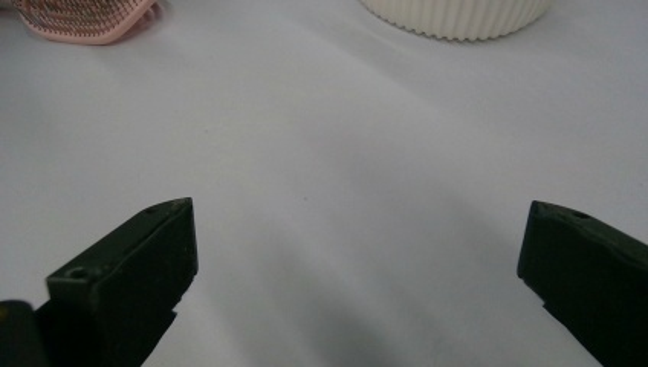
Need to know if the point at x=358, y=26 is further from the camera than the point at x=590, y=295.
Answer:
Yes
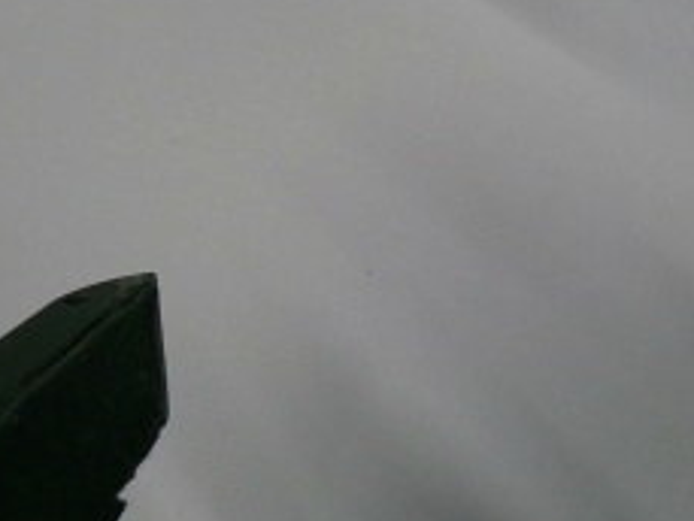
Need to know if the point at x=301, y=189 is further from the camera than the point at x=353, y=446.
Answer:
Yes
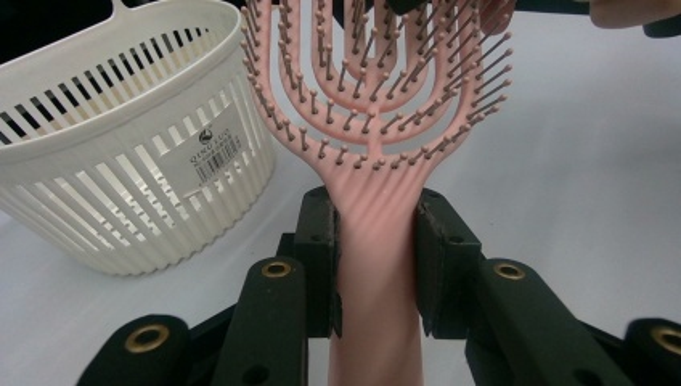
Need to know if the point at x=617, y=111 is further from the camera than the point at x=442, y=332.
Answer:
Yes
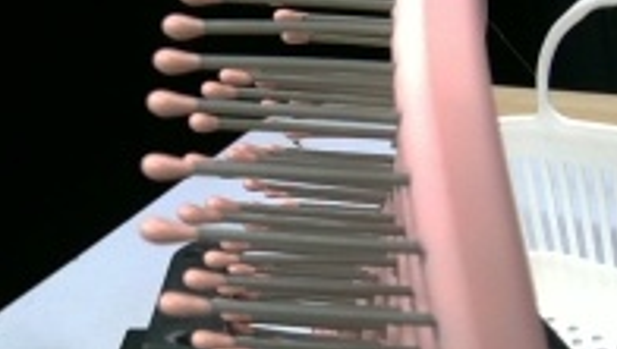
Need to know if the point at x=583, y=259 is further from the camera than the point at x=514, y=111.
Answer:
No
